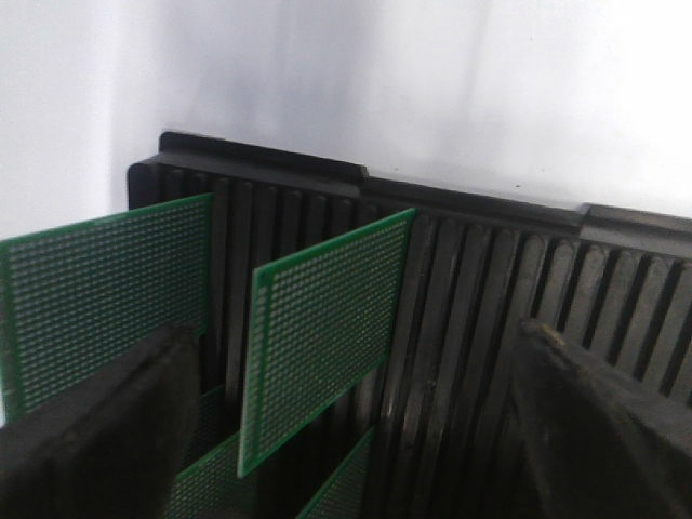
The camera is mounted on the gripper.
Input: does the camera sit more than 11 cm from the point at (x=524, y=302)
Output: yes
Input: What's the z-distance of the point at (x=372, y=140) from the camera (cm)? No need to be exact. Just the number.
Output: 21
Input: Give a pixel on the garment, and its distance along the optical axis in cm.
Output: can't see any garment
